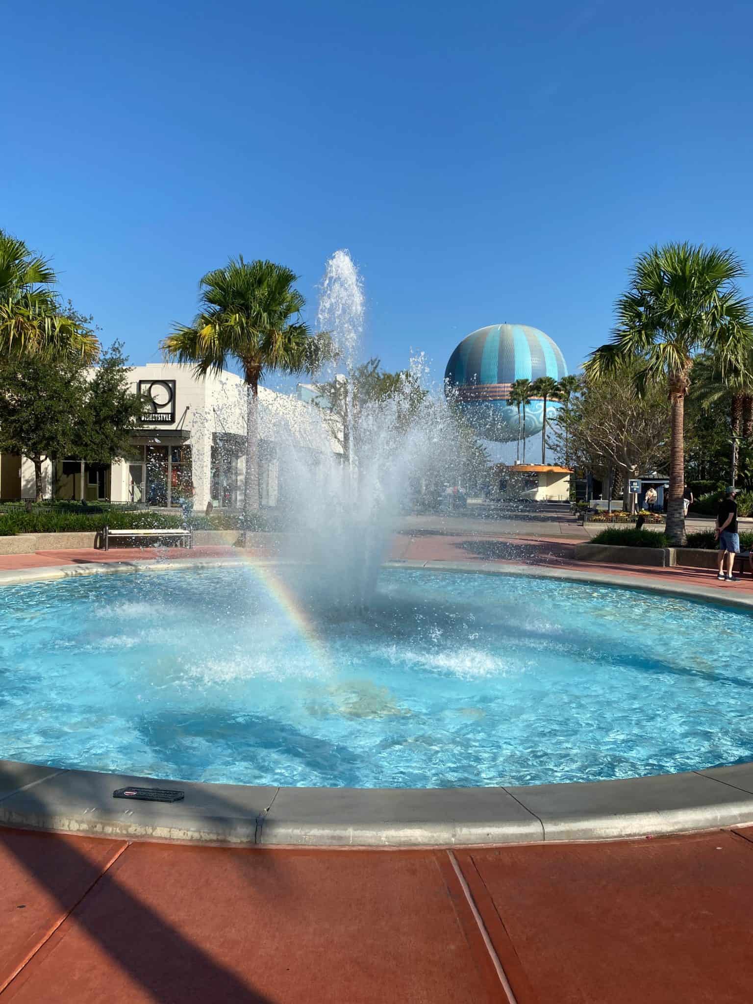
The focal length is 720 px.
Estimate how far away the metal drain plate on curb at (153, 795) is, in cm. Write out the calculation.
Edge pixels: (113, 792), (184, 796)
Actual span ≈ 37.4 cm
Span in pixels = √((184 − 113)² + (796 − 792)²) = 71 px
Distance = focal length × actual span ÷ span in pixels = 720 × 37.4 ÷ 71 = 379.3 cm
